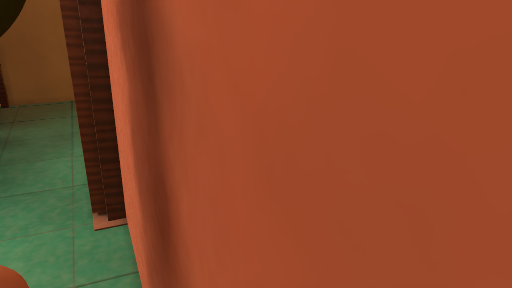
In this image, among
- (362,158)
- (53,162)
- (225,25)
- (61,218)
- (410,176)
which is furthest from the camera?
(53,162)

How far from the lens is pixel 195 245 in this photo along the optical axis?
1.685 feet

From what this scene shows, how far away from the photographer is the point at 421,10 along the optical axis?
129 millimetres

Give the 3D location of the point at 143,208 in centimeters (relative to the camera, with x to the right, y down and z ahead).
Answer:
(-31.8, 18.2, 111.3)

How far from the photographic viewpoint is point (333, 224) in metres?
0.20

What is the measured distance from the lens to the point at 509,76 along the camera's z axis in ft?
0.34

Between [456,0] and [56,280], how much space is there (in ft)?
6.10

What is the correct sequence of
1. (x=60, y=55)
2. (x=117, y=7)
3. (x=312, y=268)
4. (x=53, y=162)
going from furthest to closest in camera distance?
(x=60, y=55) → (x=53, y=162) → (x=117, y=7) → (x=312, y=268)

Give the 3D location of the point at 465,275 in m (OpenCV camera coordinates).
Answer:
(0.067, 0.042, 0.126)

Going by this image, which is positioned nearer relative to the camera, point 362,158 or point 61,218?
point 362,158

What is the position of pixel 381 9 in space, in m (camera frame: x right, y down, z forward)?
(0.046, -0.050, 0.145)

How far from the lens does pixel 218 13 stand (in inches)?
12.27

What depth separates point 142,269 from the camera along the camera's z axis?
1470 mm

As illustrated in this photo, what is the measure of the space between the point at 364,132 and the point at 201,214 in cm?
32.6

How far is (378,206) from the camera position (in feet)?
0.53

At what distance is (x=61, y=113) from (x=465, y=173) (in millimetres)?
3910

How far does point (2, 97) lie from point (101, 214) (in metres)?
2.31

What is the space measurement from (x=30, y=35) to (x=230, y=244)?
13.009 ft

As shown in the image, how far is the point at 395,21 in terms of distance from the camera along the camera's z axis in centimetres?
14.0

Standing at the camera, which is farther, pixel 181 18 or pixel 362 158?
pixel 181 18

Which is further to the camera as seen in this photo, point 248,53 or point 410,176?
point 248,53

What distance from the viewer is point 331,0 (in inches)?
6.80

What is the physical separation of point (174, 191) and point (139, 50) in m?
0.31
